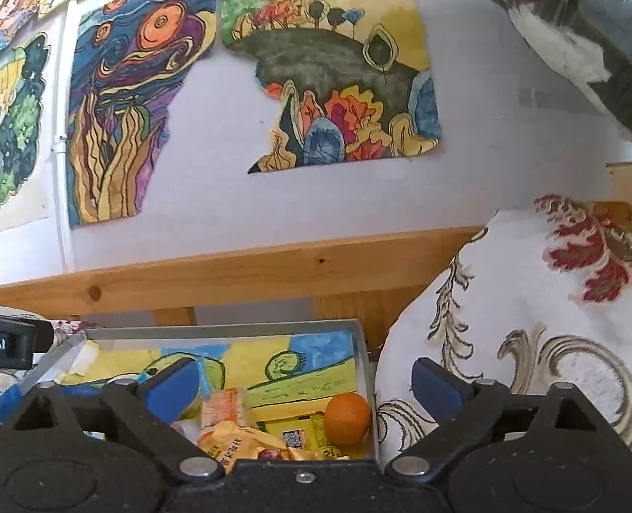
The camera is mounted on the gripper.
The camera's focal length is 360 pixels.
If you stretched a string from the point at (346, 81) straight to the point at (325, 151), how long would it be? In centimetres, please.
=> Approximately 9.5 cm.
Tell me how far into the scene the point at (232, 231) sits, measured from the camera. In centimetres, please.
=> Looks like 43.8 cm.
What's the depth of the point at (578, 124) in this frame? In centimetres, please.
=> 38.5 cm or so.
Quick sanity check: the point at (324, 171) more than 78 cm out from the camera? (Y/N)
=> N
